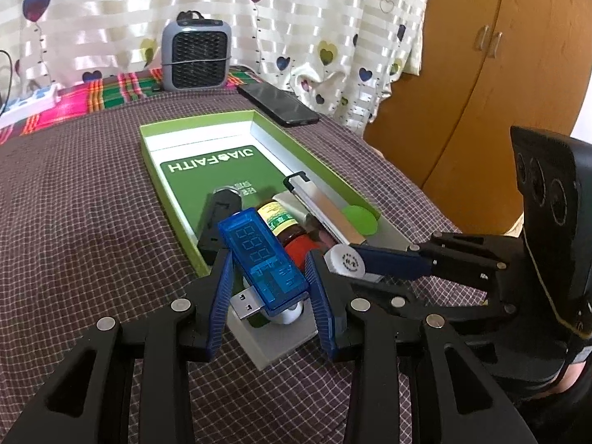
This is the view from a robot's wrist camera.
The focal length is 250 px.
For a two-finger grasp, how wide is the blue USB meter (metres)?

0.023 m.

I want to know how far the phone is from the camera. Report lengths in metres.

0.401 m.

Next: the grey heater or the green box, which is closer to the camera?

The green box.

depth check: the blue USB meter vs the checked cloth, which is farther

The checked cloth.

